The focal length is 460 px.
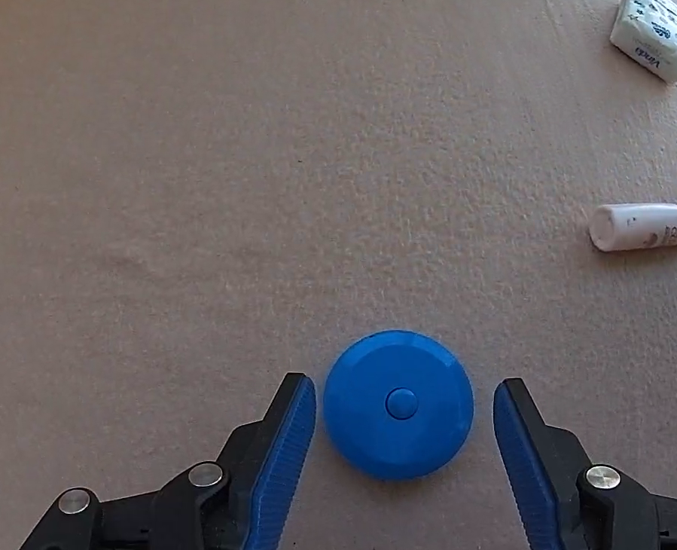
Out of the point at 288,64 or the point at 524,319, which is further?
the point at 288,64

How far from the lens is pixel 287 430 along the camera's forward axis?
0.098 meters

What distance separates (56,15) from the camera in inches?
8.77

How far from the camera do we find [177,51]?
8.29 inches

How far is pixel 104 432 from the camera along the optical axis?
0.150 metres

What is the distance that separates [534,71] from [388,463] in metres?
0.210

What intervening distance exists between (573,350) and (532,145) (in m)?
0.099

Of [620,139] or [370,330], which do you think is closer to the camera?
[370,330]

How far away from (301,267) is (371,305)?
3.0 cm

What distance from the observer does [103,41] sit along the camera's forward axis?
213 mm

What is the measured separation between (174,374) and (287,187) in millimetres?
85

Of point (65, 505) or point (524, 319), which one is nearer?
point (65, 505)

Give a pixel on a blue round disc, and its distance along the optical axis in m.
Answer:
(397, 414), 0.144 m

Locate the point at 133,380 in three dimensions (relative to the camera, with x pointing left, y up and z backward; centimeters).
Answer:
(7.7, -3.8, -15.8)

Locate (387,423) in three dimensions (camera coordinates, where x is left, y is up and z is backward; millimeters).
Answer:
(-15, -47, -143)

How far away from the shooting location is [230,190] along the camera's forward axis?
0.606 ft

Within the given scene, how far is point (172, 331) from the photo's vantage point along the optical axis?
16.4 cm

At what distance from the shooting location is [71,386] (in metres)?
0.155
